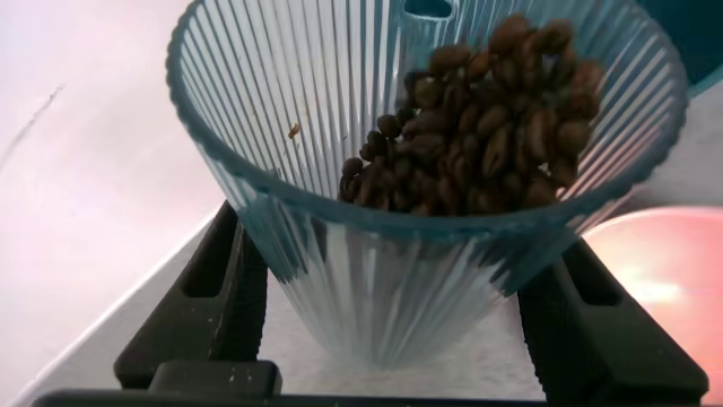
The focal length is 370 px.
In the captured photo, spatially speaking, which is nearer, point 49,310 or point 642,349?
point 642,349

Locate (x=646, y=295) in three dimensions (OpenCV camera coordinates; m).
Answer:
(0.197, 0.063, 0.243)

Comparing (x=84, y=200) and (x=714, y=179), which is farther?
(x=84, y=200)

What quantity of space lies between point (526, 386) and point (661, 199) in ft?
0.55

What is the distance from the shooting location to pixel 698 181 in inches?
9.79

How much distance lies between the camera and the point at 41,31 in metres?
0.23

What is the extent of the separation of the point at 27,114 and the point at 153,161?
0.10 m

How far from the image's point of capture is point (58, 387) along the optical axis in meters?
0.58

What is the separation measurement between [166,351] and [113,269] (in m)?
0.49

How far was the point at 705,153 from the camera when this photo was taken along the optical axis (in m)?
0.25

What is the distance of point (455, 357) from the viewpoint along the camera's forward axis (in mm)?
304

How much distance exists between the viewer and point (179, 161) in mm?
373

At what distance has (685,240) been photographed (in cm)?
20.5

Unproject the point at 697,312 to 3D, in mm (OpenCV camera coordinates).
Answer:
(219, 70, 231)

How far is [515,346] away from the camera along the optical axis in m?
0.28

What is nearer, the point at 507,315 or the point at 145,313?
the point at 507,315

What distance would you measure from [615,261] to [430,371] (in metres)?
0.17

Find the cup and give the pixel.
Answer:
[424, 170]
